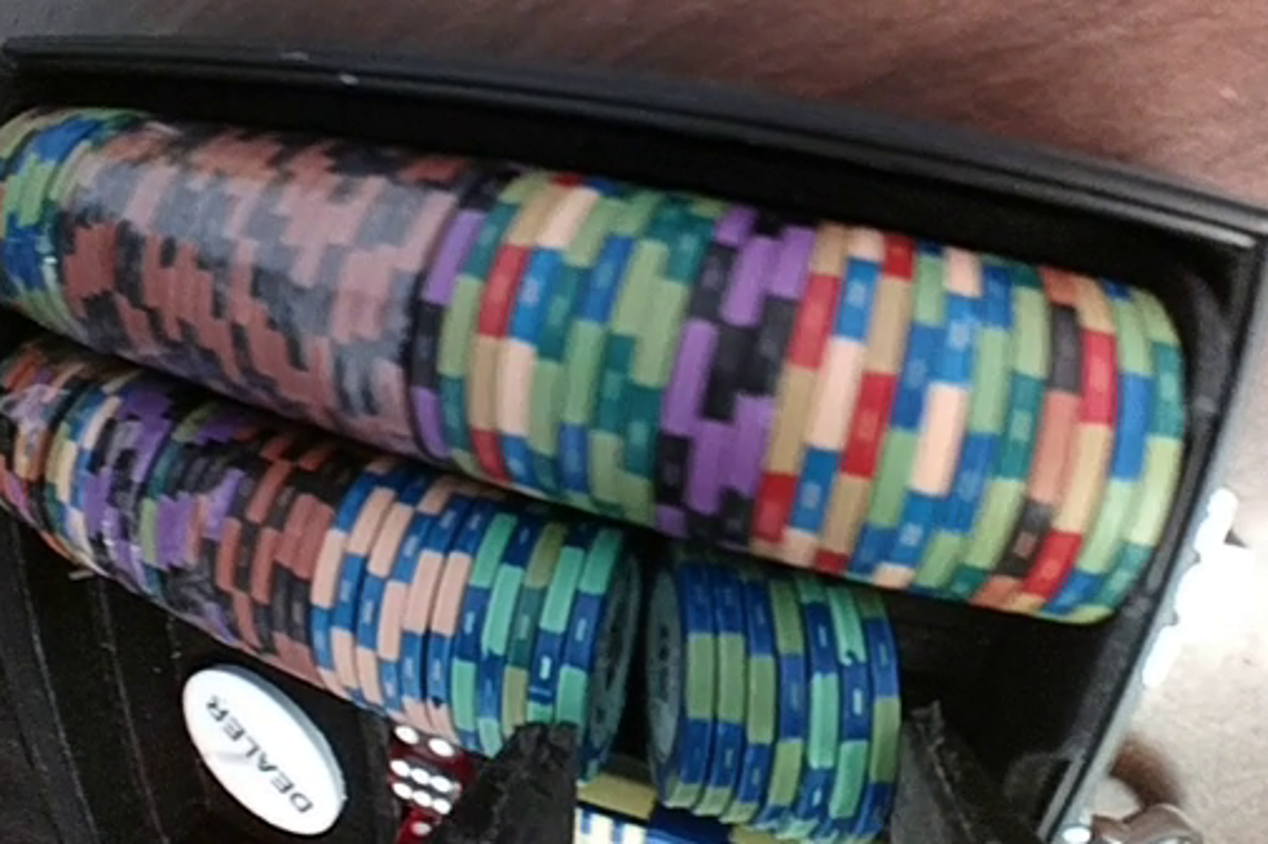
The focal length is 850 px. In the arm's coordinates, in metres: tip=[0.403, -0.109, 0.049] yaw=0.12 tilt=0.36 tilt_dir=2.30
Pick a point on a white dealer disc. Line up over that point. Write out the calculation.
White dealer disc: pixel (262, 747)
Where the gripper would land: (732, 757)
Offset right in the picture ≈ -0.118 m
Offset up in the picture ≈ -0.051 m
Picture right, in the arm's axes = (cos(yaw), sin(yaw)) = (cos(0.12), sin(0.12)) = (0.993, 0.120)
Picture up, in the arm's axes = (-sin(yaw), cos(yaw)) = (-0.120, 0.993)
Move = offset right · picture right + offset up · picture up = -0.118 · (0.993, 0.120) + (-0.051) · (-0.120, 0.993) = (-0.111, -0.065) m
New position = tip + move = (0.403, -0.109) + (-0.111, -0.065) = (0.292, -0.174) m
Length of the move = √((-0.111)² + (-0.065)²) = 0.129 m
Lined up before moving (within 0.02 m)? 0.129 ≥ 0.02, so no
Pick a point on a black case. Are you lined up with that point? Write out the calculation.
Black case: pixel (1038, 697)
Where the gripper would land: (732, 757)
Offset right in the picture ≈ 0.037 m
Offset up in the picture ≈ 0.005 m
Picture right, in the arm's axes = (cos(yaw), sin(yaw)) = (cos(0.12), sin(0.12)) = (0.993, 0.120)
Picture up, in the arm's axes = (-sin(yaw), cos(yaw)) = (-0.120, 0.993)
Move = offset right · picture right + offset up · picture up = 0.037 · (0.993, 0.120) + 0.005 · (-0.120, 0.993) = (0.036, 0.009) m
New position = tip + move = (0.403, -0.109) + (0.036, 0.009) = (0.439, -0.100) m
Length of the move = √(0.036² + 0.009²) = 0.037 m
Lined up (within 0.02 m)? 0.037 ≥ 0.02, so no
